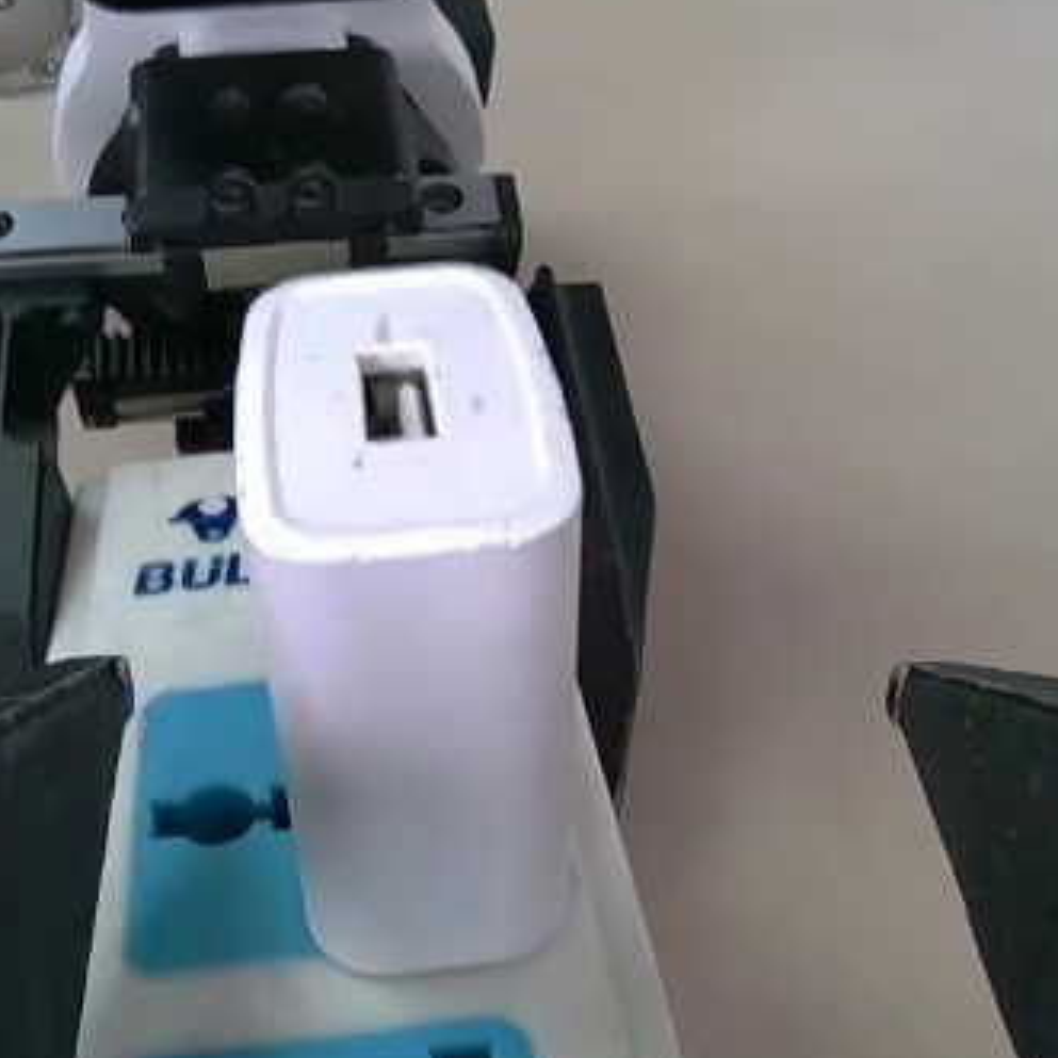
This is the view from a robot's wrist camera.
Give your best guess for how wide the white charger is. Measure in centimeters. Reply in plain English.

That'd be about 2.2 cm.

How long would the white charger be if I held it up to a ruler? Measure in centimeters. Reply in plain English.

About 6.0 cm, I think.

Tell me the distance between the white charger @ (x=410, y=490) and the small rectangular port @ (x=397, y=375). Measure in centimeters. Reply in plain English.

They're about 1.8 cm apart.

